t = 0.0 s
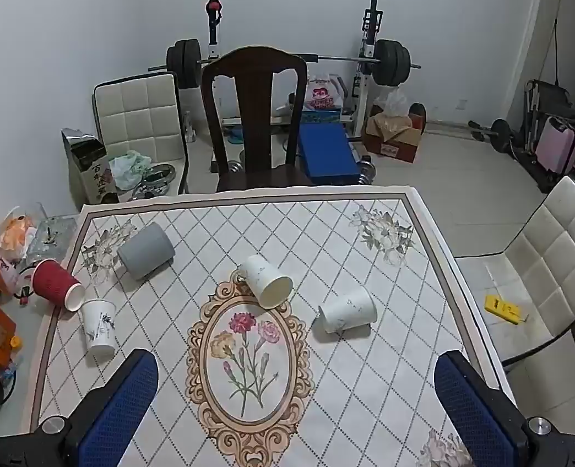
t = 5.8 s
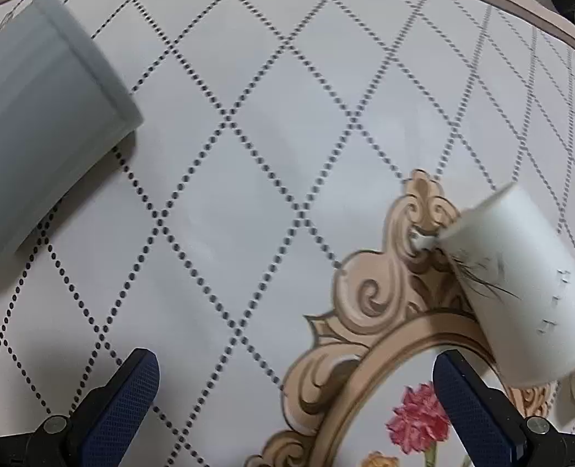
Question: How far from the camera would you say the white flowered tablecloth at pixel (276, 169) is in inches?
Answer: Depth: 6.5 inches.

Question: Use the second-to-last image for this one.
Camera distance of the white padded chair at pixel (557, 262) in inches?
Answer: About 34.1 inches.

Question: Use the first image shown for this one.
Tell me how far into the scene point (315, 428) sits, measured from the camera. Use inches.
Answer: Somewhere near 18.3 inches.

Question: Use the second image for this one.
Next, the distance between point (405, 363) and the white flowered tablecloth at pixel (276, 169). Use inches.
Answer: approx 4.7 inches

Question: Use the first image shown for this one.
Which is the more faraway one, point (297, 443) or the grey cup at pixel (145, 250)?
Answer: The grey cup at pixel (145, 250) is farther.

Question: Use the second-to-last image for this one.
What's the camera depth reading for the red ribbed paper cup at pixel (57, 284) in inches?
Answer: The camera is 22.2 inches from the red ribbed paper cup at pixel (57, 284).

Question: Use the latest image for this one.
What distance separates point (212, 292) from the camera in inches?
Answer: Its depth is about 6.0 inches.

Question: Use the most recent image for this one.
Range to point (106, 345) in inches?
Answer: Estimated at 5.5 inches.

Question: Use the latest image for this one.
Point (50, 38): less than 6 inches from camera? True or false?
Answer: true

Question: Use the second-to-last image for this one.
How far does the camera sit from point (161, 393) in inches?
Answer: Looks like 19.5 inches.

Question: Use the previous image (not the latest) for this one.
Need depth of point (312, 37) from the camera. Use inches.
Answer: 81.8 inches.

